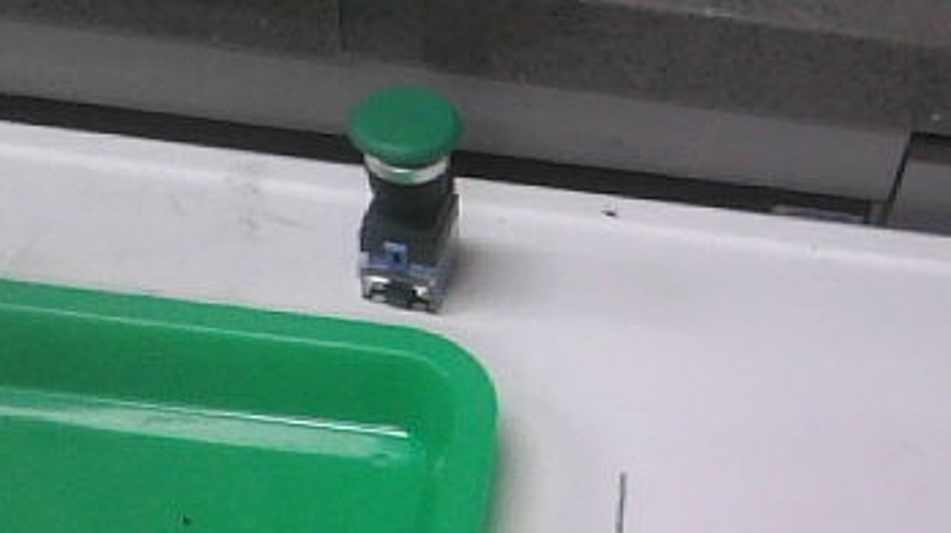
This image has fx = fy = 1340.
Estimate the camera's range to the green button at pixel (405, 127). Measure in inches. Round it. It's 18 inches away.
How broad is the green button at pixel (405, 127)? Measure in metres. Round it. About 0.04 metres across.
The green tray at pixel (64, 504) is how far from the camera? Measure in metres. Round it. I'd estimate 0.43 metres.
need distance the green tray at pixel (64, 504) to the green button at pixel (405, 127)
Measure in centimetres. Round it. ~17 centimetres
